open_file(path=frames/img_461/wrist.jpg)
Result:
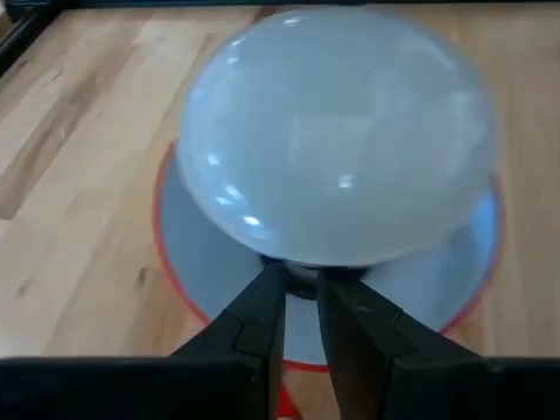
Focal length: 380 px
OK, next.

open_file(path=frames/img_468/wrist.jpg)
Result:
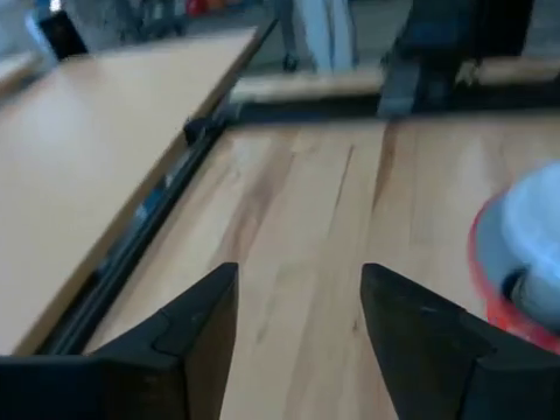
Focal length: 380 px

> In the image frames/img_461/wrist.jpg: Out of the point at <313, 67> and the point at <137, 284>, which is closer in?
the point at <313, 67>
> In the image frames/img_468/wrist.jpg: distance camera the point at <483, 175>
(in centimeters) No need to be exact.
48 cm
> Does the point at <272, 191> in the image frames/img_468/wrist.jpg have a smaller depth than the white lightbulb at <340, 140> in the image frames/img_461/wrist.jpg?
no
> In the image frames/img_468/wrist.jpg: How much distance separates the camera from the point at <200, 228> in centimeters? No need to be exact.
53 cm
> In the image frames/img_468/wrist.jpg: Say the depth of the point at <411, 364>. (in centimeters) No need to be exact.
8 cm
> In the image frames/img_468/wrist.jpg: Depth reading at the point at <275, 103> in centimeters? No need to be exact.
71 cm
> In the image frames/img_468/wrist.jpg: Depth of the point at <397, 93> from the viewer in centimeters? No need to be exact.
61 cm
